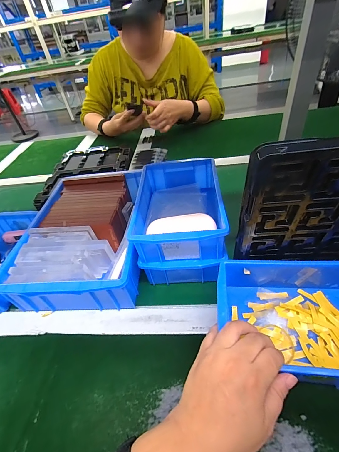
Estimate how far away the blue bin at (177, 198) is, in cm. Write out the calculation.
Opposite edges: (178, 161), (178, 259)
Physical size ≈ 16.0 cm
Apparent size = 259 - 161 = 98 px
Focal length ≈ 230 px
Depth = focal length × physical size / apparent size = 230 × 16.0 / 98 = 37.6 cm
